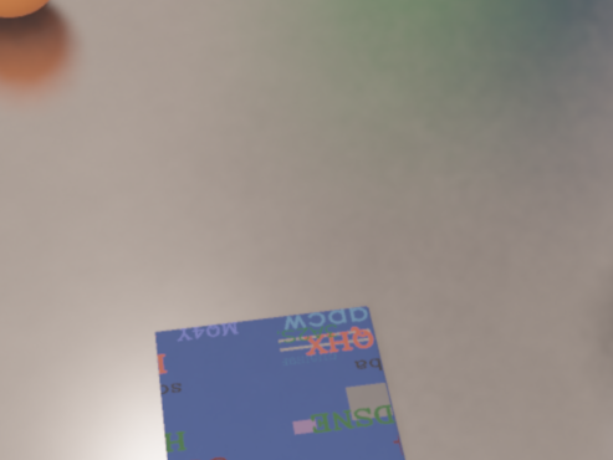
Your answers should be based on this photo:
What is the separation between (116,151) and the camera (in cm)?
98.2

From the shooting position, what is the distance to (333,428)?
795 millimetres

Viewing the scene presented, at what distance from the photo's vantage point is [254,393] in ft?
2.67

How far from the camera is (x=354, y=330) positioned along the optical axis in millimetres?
846

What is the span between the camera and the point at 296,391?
0.81 m

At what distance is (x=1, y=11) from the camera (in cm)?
107.2

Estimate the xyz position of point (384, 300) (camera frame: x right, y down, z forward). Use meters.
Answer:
(0.045, 0.040, 0.876)

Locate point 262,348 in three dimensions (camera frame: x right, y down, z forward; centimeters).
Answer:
(-2.4, 6.5, 83.8)

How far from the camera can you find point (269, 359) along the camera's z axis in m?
0.83

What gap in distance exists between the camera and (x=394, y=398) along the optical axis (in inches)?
32.33

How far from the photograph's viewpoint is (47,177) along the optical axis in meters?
0.96

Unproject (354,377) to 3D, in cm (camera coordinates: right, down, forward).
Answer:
(2.6, 7.8, 82.1)
